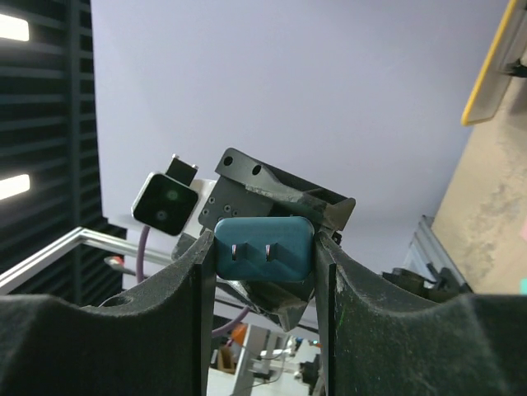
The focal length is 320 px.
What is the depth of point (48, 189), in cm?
269.9
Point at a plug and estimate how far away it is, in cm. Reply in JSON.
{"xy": [268, 249], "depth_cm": 12.7}
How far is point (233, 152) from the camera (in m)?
0.232
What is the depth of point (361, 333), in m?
0.067
